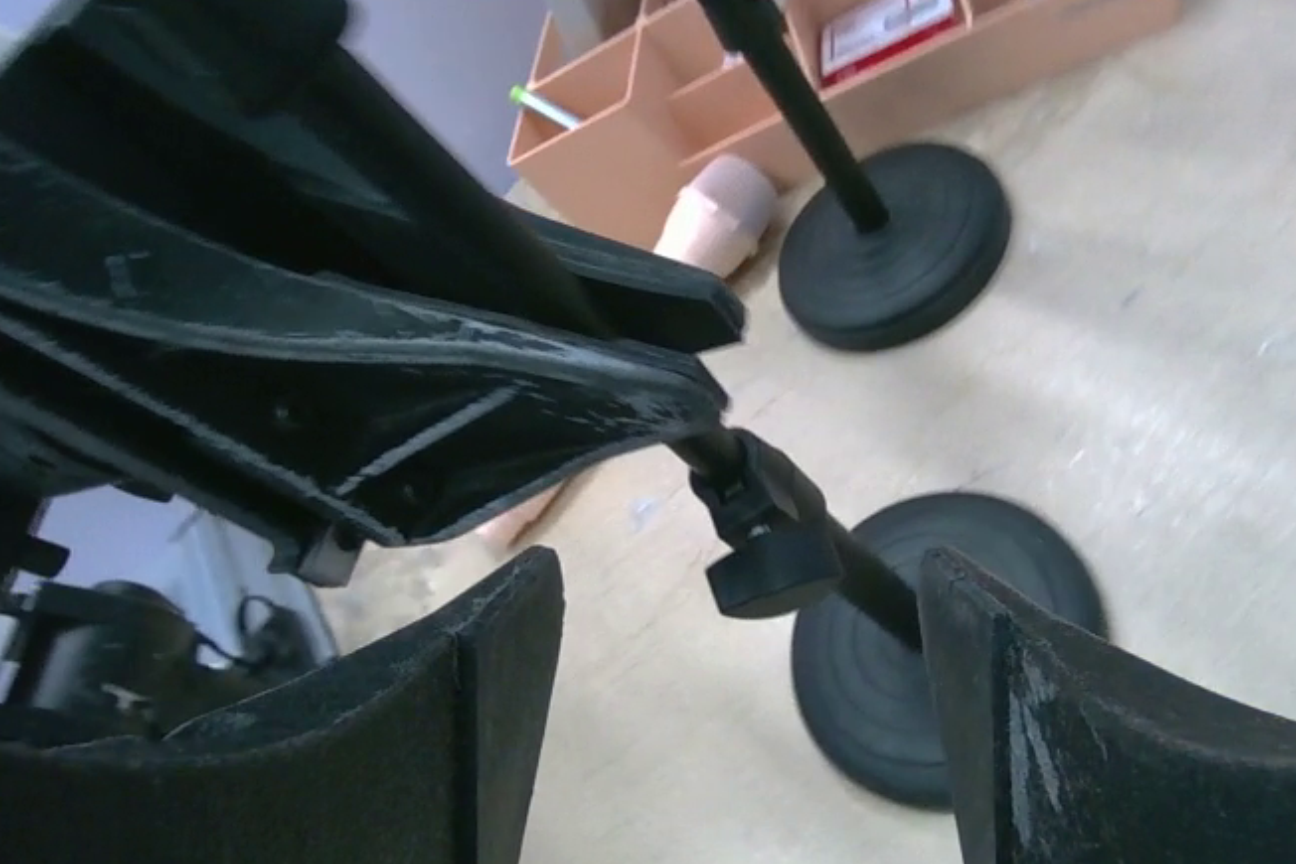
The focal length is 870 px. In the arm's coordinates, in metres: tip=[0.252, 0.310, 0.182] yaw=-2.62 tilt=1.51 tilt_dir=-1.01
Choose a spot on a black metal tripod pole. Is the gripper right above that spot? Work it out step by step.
Black metal tripod pole: pixel (760, 24)
Going straight down, the gripper lands at: (1044, 783)
Gap right in the picture ≈ -0.012 m
Gap up in the picture ≈ 0.234 m
Picture right, in the arm's axes = (cos(yaw), sin(yaw)) = (cos(-2.62), sin(-2.62)) = (-0.867, -0.498)
Picture up, in the arm's axes = (-sin(yaw), cos(yaw)) = (0.498, -0.867)
Move = gap right × picture right + gap up × picture up = -0.012 × (-0.867, -0.498) + 0.234 × (0.498, -0.867) = (0.127, -0.197) m
Target = tip + move = (0.252, 0.310) + (0.127, -0.197) = (0.379, 0.113) m
Length of the move = √(0.127² + (-0.197)²) = 0.234 m
Lined up (within 0.02 m)? 0.234 ≥ 0.02, so no
